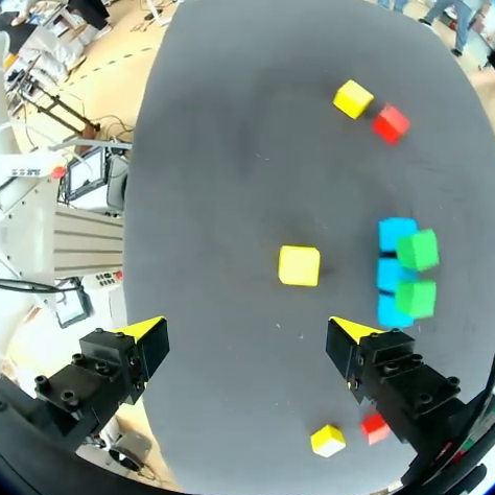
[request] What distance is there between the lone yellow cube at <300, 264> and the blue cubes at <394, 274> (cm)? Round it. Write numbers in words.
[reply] Ten centimetres
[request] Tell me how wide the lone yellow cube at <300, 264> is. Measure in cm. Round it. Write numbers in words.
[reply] Four centimetres
